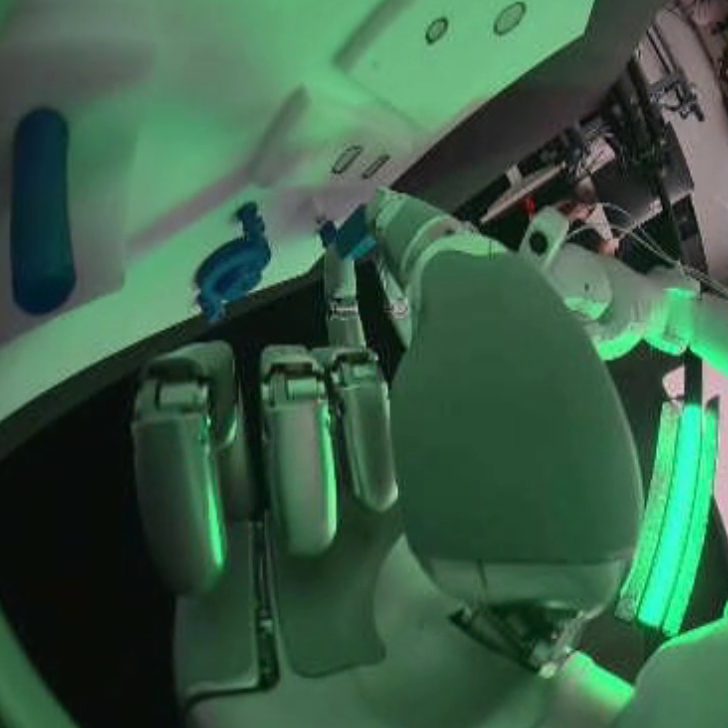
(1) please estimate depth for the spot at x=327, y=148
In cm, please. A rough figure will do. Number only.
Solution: 13
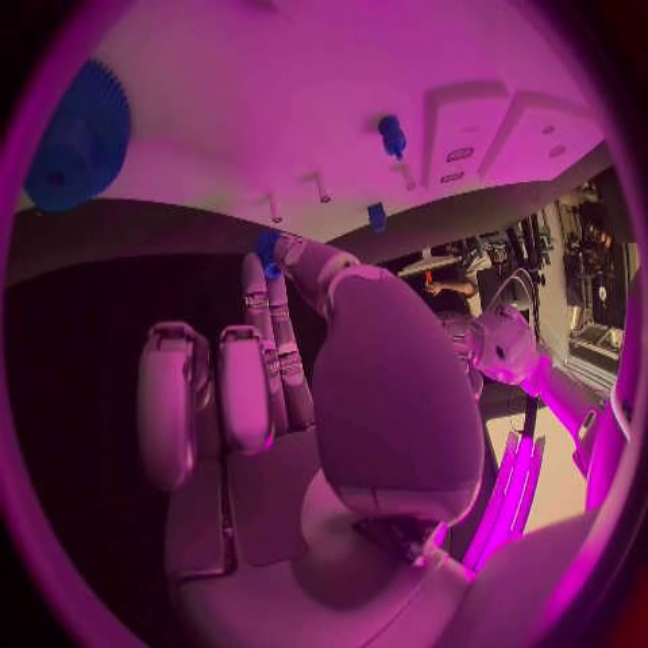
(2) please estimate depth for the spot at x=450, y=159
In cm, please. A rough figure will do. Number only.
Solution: 10
